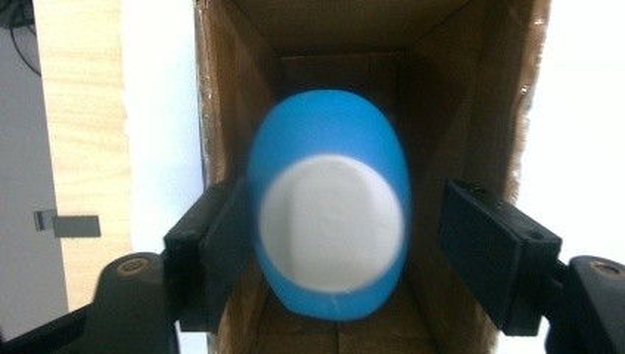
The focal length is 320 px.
Question: What's the depth to the spot at (485,288)?
Answer: About 7.7 cm

Question: The spot at (43,207) is less than 300 cm from camera, true? Return a boolean.
Answer: True

Question: Range to the spot at (136,220)?
Answer: About 28.6 cm

Question: What is the depth value of the spot at (192,106)?
Answer: About 26.6 cm

Question: How far would I have to move to get from the spot at (43,207) to the spot at (192,106) in a straight line?
Answer: About 110.1 cm

Question: How far is the spot at (468,193) from me, looking through this camera?
Answer: About 8.6 cm

